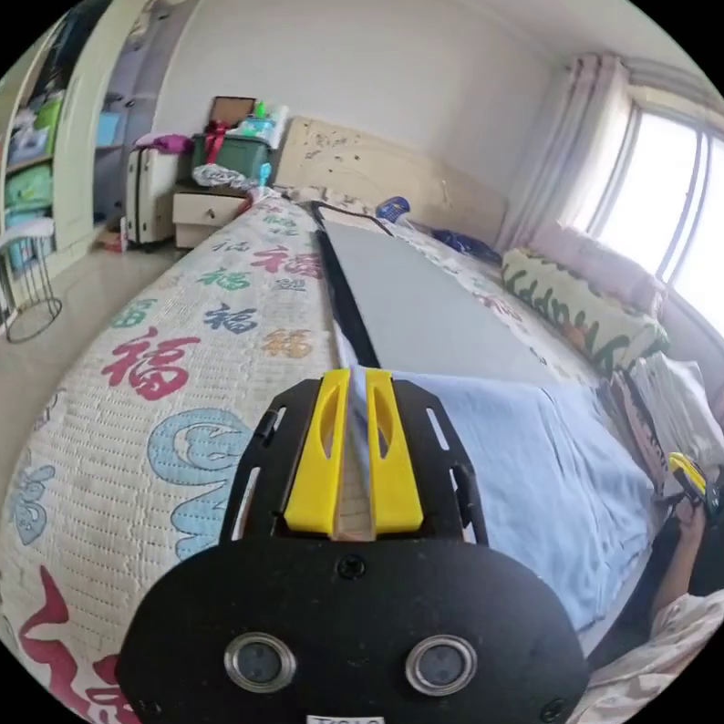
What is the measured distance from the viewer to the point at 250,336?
318 millimetres

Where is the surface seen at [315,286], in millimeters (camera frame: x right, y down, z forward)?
(-90, -146, 482)

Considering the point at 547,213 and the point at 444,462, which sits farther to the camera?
the point at 547,213

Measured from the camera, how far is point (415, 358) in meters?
0.368

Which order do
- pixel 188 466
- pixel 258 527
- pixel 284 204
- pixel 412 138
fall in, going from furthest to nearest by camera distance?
pixel 412 138 > pixel 284 204 > pixel 188 466 > pixel 258 527

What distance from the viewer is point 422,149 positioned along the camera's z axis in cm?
155.6

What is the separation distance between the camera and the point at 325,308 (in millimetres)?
419

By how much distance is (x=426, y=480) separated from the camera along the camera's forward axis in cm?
7.0

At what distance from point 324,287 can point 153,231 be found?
1706mm

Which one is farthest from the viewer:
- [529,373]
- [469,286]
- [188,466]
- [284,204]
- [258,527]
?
[284,204]

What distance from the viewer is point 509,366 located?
44.9cm

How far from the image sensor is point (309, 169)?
4.827 feet

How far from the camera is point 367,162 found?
153.4cm

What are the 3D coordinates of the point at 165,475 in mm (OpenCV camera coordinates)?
(-157, 90, 157)

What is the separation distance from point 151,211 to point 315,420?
2.017 metres

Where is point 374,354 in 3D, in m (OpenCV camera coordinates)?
(0.017, -0.011, 0.350)

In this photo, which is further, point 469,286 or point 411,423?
point 469,286

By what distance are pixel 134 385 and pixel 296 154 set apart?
1.899 m

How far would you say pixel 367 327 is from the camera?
0.395 meters

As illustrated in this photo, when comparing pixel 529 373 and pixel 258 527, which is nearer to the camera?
pixel 258 527

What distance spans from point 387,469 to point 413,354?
0.312 metres

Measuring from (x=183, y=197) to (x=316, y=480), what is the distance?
1681 millimetres

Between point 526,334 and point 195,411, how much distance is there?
820 millimetres
